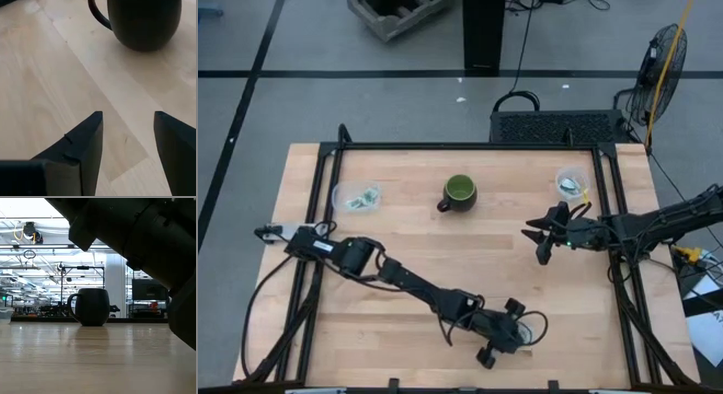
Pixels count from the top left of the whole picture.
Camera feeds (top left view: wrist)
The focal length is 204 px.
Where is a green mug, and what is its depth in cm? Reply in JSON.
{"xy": [144, 4], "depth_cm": 23.8}
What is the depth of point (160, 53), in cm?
30.2
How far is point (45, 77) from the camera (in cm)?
32.0
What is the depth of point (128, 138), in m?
0.224
